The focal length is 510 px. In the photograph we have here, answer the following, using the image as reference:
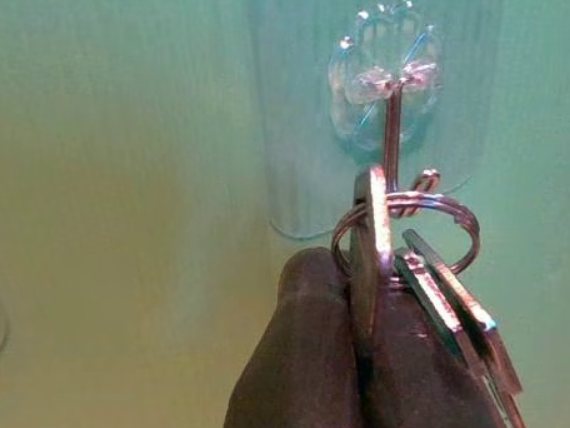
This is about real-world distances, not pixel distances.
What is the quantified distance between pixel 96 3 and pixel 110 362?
8.1cm

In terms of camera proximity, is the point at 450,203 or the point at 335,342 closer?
the point at 335,342

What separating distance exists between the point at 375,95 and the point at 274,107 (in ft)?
0.089

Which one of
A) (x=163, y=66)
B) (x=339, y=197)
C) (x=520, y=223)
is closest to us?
(x=163, y=66)

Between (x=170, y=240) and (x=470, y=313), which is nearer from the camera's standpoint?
(x=470, y=313)

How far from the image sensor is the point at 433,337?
69mm

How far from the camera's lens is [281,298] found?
0.088m

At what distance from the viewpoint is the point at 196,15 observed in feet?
0.341

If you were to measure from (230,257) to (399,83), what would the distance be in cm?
6.1

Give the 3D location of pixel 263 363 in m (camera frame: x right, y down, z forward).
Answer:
(-0.003, 0.020, 0.067)

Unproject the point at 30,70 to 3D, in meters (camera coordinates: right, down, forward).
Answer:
(-0.046, -0.026, 0.095)

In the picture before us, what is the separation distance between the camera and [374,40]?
122 mm

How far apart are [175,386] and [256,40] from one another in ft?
0.297

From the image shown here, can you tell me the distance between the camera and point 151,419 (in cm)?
13.7

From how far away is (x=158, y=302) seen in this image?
4.91 inches

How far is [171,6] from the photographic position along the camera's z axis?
0.101 meters

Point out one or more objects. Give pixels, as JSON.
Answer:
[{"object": "clear adhesive hook", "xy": [393, 123]}, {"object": "wire ring", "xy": [405, 227]}]

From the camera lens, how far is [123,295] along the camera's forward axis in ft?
0.394
